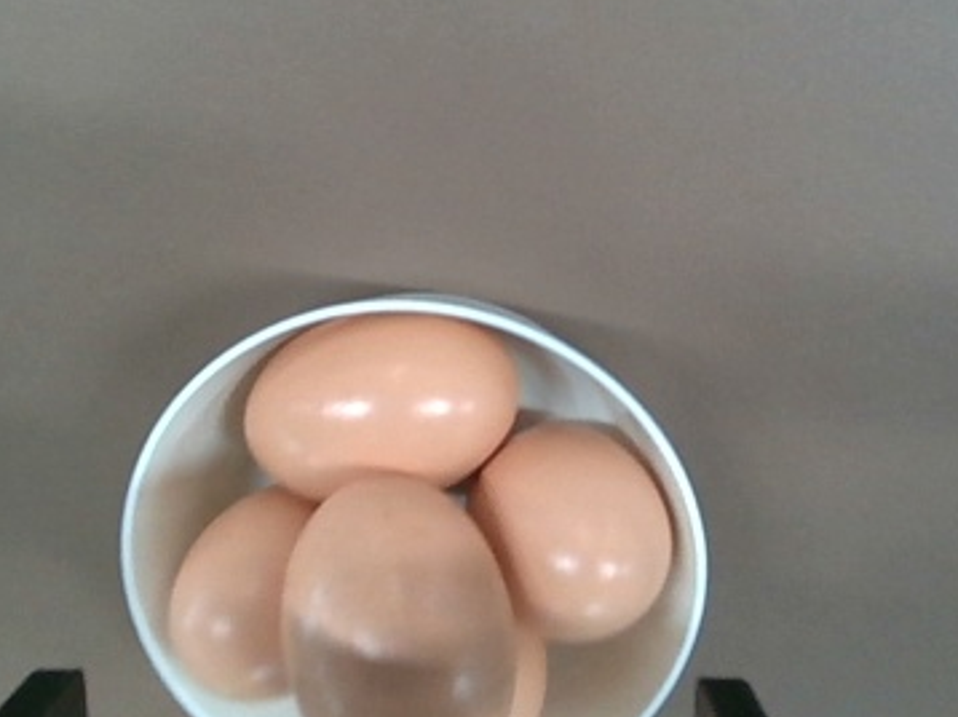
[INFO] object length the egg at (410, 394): 6 centimetres.
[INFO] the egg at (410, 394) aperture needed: 3 centimetres.
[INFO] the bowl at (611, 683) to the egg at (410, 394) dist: 8 centimetres.
